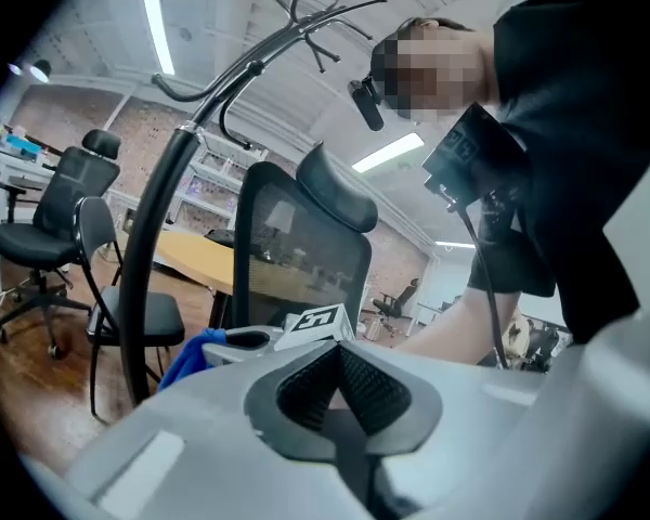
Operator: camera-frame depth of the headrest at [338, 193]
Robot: Approximately 0.46 metres
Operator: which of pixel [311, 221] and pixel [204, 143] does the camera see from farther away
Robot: Pixel [204, 143]
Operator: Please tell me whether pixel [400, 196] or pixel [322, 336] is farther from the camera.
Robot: Pixel [400, 196]
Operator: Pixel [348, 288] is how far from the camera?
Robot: Approximately 0.56 metres
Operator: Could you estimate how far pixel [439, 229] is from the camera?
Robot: Approximately 3.74 metres
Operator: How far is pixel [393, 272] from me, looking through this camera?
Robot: Approximately 4.25 metres
